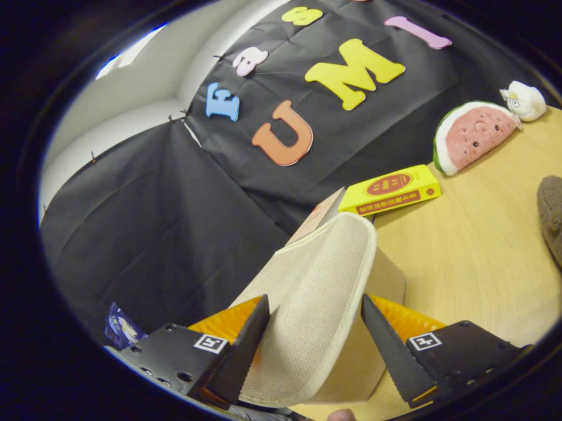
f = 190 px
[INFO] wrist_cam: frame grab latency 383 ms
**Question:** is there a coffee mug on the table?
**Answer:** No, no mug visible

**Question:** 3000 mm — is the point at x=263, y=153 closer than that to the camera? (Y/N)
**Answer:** Y

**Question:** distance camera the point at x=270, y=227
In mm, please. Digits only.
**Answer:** 1141

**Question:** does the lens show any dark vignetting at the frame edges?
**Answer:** Yes, black fisheye corners

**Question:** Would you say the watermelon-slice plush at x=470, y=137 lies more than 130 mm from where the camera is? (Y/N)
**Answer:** Y

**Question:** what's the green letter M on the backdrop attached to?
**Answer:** The M is yellow, on black sheeting

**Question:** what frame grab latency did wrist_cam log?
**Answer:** The wrist_cam logged a frame grab latency of 383 ms.

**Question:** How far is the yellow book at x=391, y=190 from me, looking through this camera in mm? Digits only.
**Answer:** 409

